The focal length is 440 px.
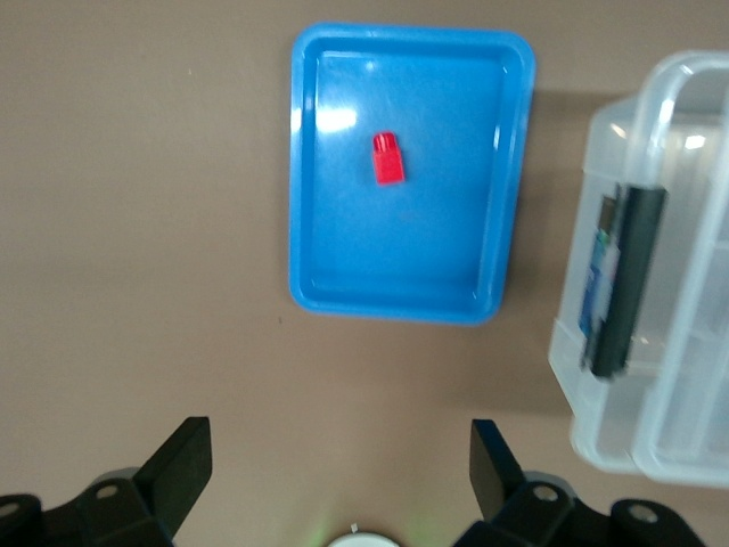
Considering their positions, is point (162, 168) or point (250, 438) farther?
point (250, 438)

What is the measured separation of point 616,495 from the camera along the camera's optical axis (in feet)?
2.138

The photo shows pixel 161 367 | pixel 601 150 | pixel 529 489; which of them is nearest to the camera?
pixel 529 489

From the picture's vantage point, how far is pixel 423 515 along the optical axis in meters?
0.680

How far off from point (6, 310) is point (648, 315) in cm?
87.2

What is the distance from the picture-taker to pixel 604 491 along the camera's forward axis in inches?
25.61

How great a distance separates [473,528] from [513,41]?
0.495 m

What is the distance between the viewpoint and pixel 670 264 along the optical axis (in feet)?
1.802

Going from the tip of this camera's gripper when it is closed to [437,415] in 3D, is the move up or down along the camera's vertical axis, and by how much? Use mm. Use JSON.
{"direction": "down", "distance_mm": 132}

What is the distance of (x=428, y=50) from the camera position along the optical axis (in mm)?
484

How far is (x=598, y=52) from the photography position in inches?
19.01

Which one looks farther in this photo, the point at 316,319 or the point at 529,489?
the point at 316,319

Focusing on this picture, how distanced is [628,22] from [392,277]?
1.261ft

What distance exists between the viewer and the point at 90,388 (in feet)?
2.106

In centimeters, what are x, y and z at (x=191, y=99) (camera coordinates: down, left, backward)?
(-21.2, 20.9, -52.0)

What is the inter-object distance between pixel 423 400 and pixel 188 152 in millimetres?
449

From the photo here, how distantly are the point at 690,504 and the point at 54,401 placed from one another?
0.959m

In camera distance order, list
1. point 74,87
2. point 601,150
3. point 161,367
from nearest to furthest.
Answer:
point 601,150, point 74,87, point 161,367

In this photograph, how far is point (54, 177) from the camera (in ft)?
1.820

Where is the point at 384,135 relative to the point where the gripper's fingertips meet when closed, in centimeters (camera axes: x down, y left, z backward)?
(-22.6, -2.9, -33.9)

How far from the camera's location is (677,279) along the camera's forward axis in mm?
554

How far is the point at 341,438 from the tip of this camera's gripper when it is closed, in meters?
0.511

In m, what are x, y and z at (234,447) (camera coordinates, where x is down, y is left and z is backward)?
(0.254, 0.201, -0.660)

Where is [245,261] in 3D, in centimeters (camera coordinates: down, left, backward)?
(-2.2, 16.0, -57.5)

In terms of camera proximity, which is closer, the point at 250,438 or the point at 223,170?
the point at 223,170

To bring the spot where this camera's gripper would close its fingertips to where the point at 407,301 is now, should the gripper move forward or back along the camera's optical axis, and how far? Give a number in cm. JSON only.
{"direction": "forward", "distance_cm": 40.2}

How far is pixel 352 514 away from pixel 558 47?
0.697m
